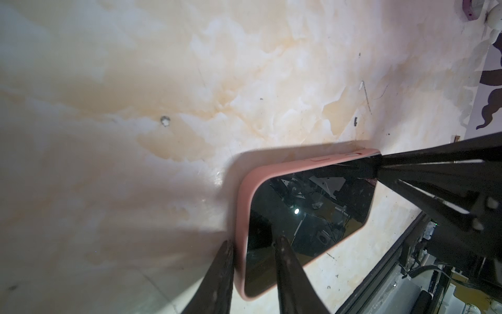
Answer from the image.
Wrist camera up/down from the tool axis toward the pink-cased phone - up
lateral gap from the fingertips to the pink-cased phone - 6 millimetres right
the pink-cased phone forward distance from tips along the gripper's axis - 12 millimetres
